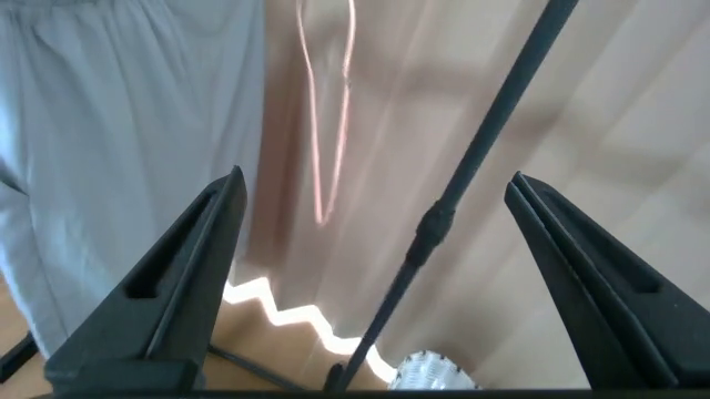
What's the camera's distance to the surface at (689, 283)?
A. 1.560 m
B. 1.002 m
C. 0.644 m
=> C
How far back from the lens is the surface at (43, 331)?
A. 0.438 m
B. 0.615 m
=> A
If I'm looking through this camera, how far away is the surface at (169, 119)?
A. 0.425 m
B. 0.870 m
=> A
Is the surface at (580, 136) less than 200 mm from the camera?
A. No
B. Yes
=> A
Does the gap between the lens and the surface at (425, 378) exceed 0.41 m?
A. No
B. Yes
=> B
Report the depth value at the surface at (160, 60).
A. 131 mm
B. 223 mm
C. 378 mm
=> C
